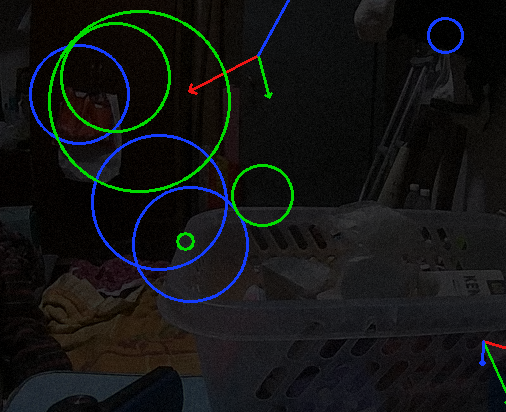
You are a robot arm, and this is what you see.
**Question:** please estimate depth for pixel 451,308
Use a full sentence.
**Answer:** Along the camera's viewing axis, pixel 451,308 is 21 centimeters out.

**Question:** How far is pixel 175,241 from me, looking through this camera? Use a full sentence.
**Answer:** The depth of pixel 175,241 is 242 centimeters.

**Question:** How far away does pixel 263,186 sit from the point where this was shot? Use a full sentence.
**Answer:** Relative to the camera, pixel 263,186 sits at a depth of 271 centimeters.

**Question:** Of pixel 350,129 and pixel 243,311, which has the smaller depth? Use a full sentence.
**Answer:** Between pixel 243,311 and pixel 350,129, the nearer to the camera turns out to be pixel 243,311.

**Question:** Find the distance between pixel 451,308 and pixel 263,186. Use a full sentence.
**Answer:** Measured in 3D, the distance from pixel 451,308 to pixel 263,186 is 251 centimeters.

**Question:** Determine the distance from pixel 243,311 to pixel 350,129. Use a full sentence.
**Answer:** As the crow flies, pixel 243,311 to pixel 350,129 is 258 centimeters.

